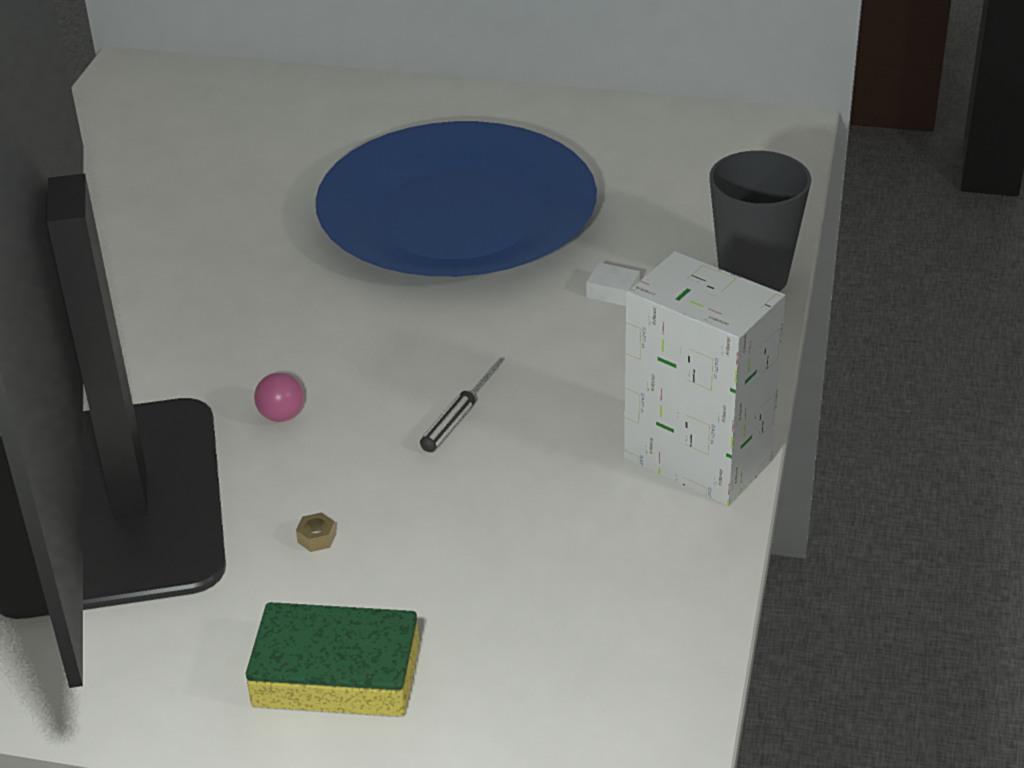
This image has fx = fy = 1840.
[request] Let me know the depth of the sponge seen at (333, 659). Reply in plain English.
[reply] Estimated at 1.24 metres.
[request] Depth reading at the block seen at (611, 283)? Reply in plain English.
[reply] 1.59 metres or so.
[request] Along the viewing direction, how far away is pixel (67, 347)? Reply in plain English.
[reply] Somewhere near 1.25 metres.
